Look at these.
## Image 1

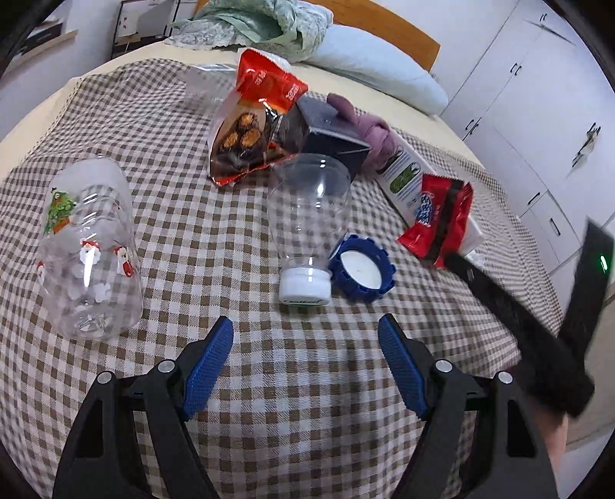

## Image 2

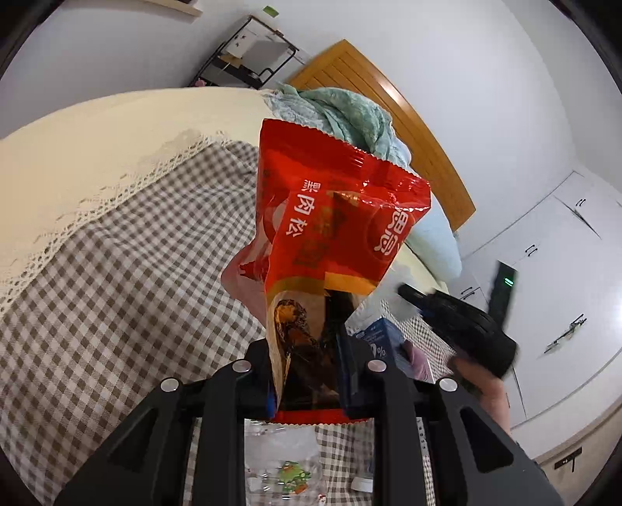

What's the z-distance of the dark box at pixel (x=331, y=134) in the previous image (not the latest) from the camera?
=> 17.8 cm
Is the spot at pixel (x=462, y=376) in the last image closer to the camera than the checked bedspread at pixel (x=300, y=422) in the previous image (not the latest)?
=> no
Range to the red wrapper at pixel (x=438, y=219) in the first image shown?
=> 22.0 cm
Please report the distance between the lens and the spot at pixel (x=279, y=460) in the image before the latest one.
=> 9.5 cm
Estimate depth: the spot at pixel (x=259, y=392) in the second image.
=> 7.2 cm
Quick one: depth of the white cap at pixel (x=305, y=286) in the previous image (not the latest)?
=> 13.7 cm
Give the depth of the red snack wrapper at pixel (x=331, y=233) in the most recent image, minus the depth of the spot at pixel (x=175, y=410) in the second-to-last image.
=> 2.6 cm
